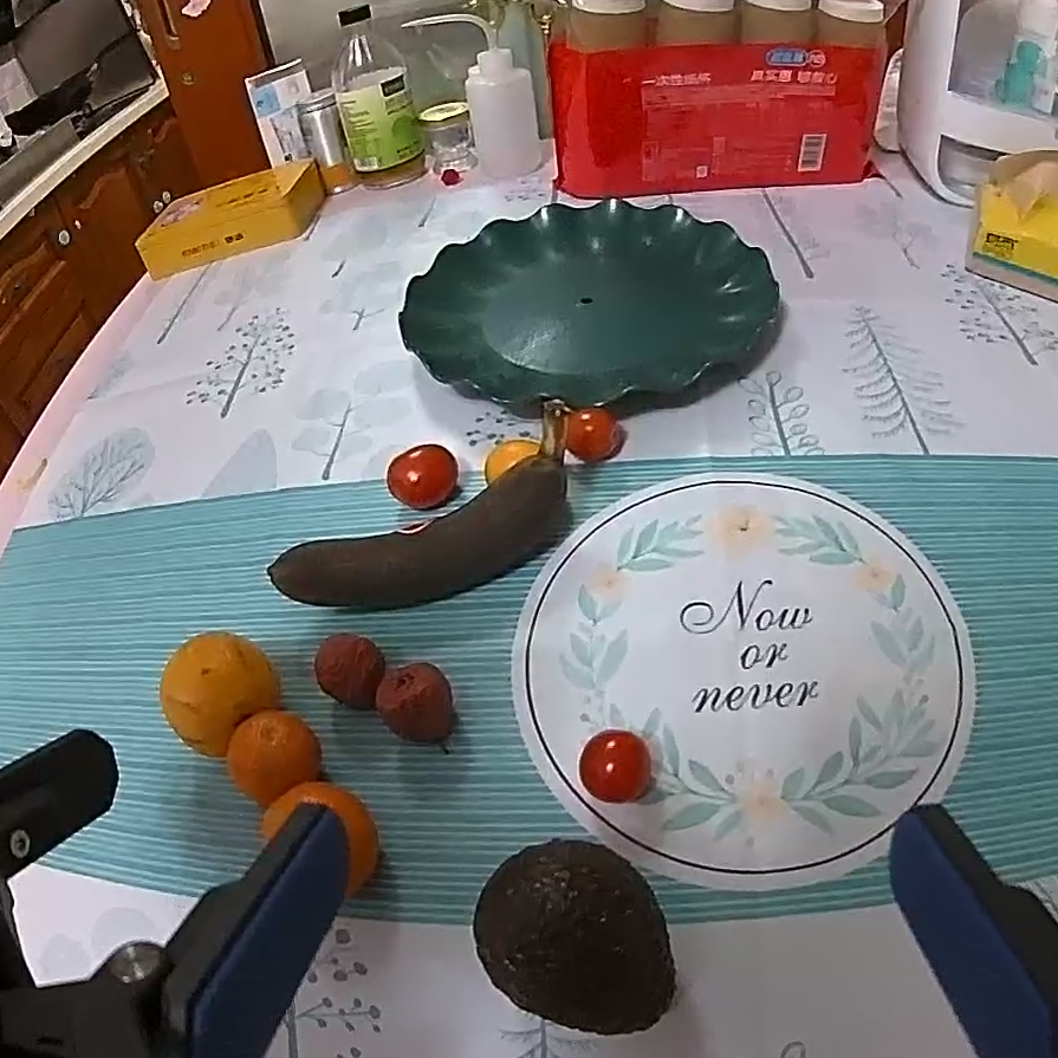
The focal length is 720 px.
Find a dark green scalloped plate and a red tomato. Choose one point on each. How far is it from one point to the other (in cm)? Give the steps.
Dark green scalloped plate: at (614, 298), depth: about 44.4 cm
Red tomato: at (614, 767), depth: about 25.8 cm
Difference in the image plane: about 26.0 cm
Depth difference = 44.4 - 25.8 = 18.6 cm
Straight-line distance = sqrt(difference in the image plane^2 + depth difference^2) = sqrt(26.0^2 + 18.6^2) = 32.0 cm
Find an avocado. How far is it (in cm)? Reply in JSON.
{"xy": [568, 922], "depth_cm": 19.8}
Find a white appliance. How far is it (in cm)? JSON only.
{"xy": [994, 41], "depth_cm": 45.4}
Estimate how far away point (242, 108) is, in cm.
56.4
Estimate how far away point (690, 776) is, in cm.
27.7
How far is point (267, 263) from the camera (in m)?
0.539
